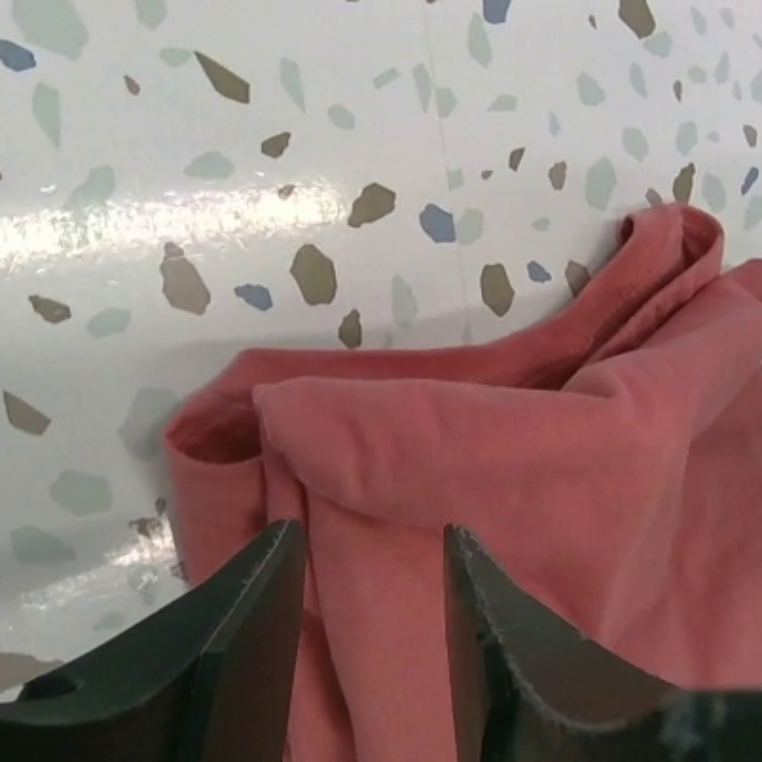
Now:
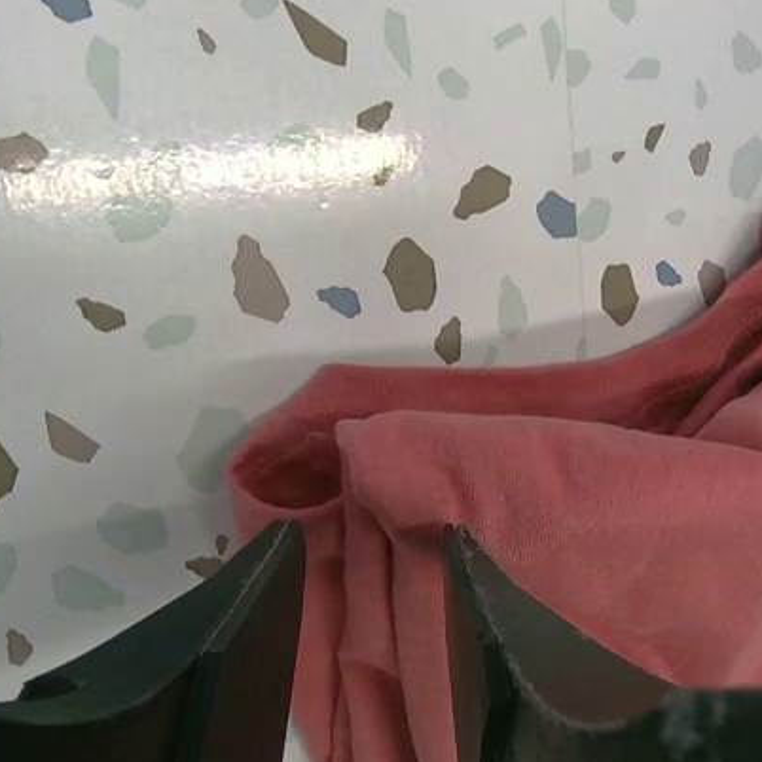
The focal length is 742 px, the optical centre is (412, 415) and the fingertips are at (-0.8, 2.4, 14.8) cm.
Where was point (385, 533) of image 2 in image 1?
[299, 481]
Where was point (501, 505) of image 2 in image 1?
[389, 447]
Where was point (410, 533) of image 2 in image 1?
[321, 479]
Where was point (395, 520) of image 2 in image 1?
[306, 468]
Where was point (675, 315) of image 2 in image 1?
[547, 307]
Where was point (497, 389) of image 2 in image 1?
[394, 369]
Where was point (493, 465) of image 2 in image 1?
[382, 415]
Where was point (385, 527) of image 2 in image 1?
[299, 476]
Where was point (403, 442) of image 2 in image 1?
[308, 401]
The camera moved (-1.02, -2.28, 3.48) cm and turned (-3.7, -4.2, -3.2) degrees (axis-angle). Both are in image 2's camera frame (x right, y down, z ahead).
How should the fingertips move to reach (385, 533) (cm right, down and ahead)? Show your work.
Same point in image 1: (299, 481)
Lens distortion: small
Corrected for the turn = (299, 481) rotated by (3.7, 4.2, 3.2) degrees = (352, 428)
Shift in y = 428 - 533 = -105 px
Pixels from centre = 428 - 415 = 13 px
Depth = (focal length * move down - pixels from centre * move ahead) / shift = (742 * (-2.28) - 13 * 3.48) / (-105) = (-1691.76 - 45.24) / (-105) = -1737 / (-105) = 16.5 cm
Right of the camera = (x - centre x) * depth / focal length = (385 - 412) * 16.5 / 742 = -0.6 cm
Down from the camera = (y - centre y) * depth / focal length = (533 - 415) * 16.5 / 742 = 2.6 cm
Offset = (right, down, depth) - fingertips = (-0.6, 2.6, 16.5) - (-0.8, 2.4, 14.8) = (0.2, 0.2, 1.7) cm
Between the fingers? maybe
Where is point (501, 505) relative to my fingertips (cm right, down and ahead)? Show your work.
Same point in image 1: (389, 447)
Lens distortion: small
Corrected for the turn = (389, 447) rotated by (3.7, 4.2, 3.2) degrees = (443, 399)
Shift in y = 399 - 505 = -106 px
Pixels from centre = 399 - 415 = -16 px
Depth = (focal length * move down - pixels from centre * move ahead) / shift = (742 * (-2.28) - (-16) * 3.48) / (-106) = (-1691.76 - (-55.68)) / (-106) = -1636.08 / (-106) = 15.4 cm
Right of the camera = (x - centre x) * depth / focal length = (501 - 412) * 15.4 / 742 = 1.8 cm
Down from the camera = (y - centre y) * depth / focal length = (505 - 415) * 15.4 / 742 = 1.9 cm
Offset = (right, down, depth) - fingertips = (1.8, 1.9, 15.4) - (-0.8, 2.4, 14.8) = (2.6, -0.5, 0.6) cm
Between the fingers? maybe
